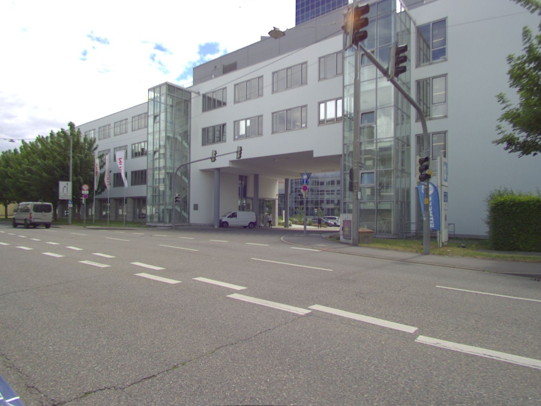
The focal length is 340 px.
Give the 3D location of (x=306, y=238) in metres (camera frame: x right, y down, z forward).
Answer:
(1.70, 1.66, 16.18)

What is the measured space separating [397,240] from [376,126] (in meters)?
9.14

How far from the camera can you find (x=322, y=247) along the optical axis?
12.9 m

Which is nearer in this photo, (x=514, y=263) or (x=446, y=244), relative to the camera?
(x=514, y=263)

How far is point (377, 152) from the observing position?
2089cm

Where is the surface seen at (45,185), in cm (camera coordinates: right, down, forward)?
(-2743, -212, 3971)

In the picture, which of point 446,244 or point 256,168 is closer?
point 446,244

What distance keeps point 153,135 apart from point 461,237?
29.1m

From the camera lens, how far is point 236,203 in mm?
41835

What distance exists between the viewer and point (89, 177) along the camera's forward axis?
130 ft

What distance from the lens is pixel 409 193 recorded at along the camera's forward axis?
22.5 metres

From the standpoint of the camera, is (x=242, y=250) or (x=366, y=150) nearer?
(x=242, y=250)

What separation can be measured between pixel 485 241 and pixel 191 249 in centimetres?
1375

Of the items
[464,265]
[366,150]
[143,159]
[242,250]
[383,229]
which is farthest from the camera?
[143,159]

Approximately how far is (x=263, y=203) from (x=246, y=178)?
4925mm

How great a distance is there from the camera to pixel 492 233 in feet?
59.0

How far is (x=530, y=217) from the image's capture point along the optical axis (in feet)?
46.4

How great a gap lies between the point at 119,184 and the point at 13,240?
35.2 meters

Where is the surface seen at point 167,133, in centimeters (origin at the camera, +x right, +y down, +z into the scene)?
(-1055, -695, 3402)

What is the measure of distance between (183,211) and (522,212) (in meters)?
28.9

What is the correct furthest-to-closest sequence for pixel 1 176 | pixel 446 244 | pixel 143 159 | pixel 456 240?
pixel 1 176 > pixel 143 159 > pixel 456 240 > pixel 446 244

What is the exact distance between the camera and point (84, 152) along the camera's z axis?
41.4 m

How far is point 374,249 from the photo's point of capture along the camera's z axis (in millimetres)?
12373
